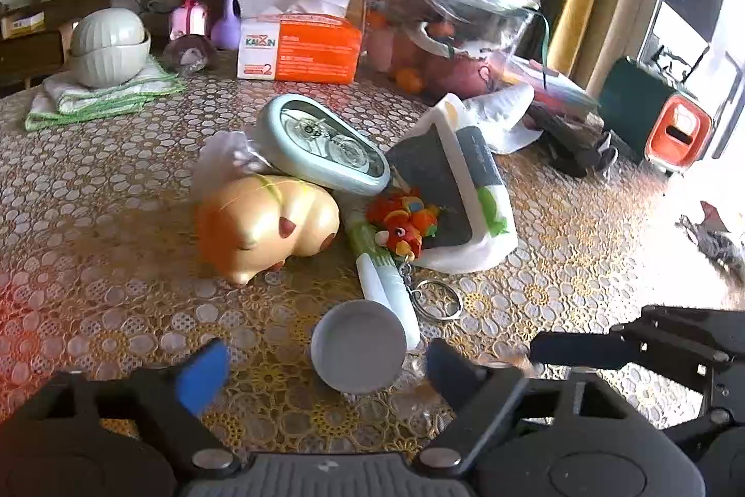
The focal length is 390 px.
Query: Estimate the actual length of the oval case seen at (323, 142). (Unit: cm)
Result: about 7.7 cm
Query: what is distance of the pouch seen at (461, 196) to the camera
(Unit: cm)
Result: about 20.6 cm
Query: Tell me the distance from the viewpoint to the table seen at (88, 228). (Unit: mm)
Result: about 204 mm
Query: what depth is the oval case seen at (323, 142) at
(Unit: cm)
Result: about 20.2 cm
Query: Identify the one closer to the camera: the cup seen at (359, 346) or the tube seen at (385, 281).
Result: the cup
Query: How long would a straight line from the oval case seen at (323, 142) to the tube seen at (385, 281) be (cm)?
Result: about 8.0 cm
